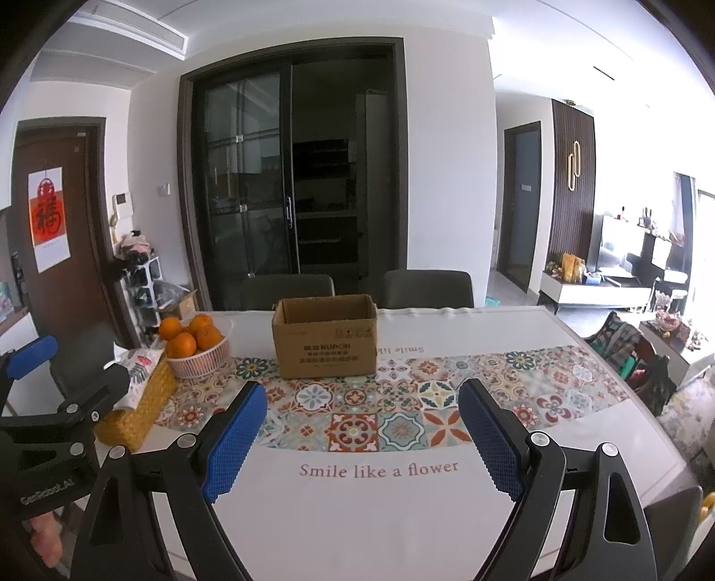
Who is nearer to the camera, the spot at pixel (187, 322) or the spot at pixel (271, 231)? the spot at pixel (187, 322)
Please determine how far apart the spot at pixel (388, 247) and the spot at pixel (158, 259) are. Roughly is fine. around 1.8 metres
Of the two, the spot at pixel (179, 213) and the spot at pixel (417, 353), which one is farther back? the spot at pixel (179, 213)
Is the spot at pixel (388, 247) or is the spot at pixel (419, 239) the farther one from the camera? the spot at pixel (388, 247)
